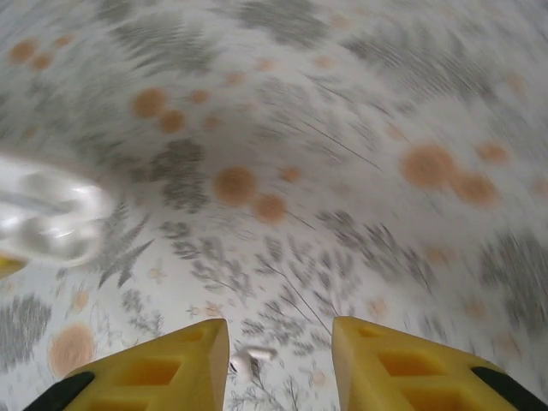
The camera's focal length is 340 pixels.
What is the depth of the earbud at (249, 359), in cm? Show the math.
Physical size ~ 2.7 cm
Edges: (236, 373), (263, 347)
Size in pixels = sqrt((263 - 236)**2 + (373 - 347)**2) = 37 px
Distance = focal length * physical size / size in pixels = 340 * 2.7 / 37 = 24.8 cm
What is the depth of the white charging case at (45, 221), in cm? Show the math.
Physical size ~ 3.9 cm
Edges: (36, 259), (61, 162)
Size in pixels = sqrt((61 - 36)**2 + (259 - 162)**2) = 100 px
Distance = focal length * physical size / size in pixels = 340 * 3.9 / 100 = 13.3 cm
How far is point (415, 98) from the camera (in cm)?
31.8
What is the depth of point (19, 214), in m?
0.126
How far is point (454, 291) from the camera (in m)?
0.251
